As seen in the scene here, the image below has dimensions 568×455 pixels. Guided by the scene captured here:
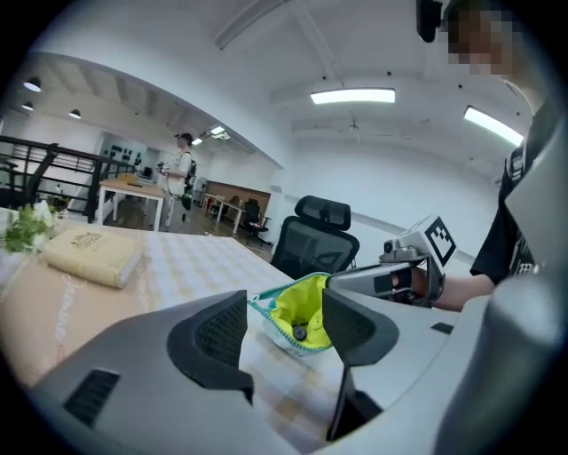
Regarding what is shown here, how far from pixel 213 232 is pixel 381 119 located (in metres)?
4.403

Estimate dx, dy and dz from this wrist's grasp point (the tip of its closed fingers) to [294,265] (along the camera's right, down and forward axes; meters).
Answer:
(0.060, 0.200, 0.725)

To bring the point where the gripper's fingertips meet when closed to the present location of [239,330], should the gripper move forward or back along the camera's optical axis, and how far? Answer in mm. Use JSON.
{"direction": "back", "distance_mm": 37}

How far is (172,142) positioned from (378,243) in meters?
6.781

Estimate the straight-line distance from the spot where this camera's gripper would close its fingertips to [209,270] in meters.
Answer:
0.355

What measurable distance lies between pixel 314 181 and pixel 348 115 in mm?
1645

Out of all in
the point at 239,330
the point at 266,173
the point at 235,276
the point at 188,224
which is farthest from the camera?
the point at 266,173

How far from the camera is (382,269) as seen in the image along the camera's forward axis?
0.136 metres

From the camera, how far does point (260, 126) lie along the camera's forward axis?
2.495 metres

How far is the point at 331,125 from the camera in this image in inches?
101.98

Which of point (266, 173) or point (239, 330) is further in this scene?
point (266, 173)

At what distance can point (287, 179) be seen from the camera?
352.7cm

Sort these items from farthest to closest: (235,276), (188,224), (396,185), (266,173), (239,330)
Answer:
(266,173)
(188,224)
(396,185)
(235,276)
(239,330)

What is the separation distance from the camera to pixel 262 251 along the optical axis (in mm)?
2968

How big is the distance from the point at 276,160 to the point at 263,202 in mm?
1289

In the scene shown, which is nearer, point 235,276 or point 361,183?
point 235,276

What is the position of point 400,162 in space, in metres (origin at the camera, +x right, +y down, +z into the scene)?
(2.430, -1.320, 2.102)

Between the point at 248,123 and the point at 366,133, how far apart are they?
7.993 feet

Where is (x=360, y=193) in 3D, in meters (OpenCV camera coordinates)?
(1.603, -0.675, 2.522)

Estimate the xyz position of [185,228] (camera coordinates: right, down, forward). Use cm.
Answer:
(-217.1, 6.9, 260.6)

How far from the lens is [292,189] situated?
3403 millimetres

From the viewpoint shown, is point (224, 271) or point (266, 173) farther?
point (266, 173)

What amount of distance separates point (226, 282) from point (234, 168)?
17.394 ft

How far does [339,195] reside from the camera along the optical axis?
108.67 inches

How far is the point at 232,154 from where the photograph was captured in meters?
4.790

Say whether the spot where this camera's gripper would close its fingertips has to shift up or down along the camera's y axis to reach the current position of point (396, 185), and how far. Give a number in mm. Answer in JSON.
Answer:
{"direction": "up", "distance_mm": 855}

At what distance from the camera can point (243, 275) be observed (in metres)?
0.418
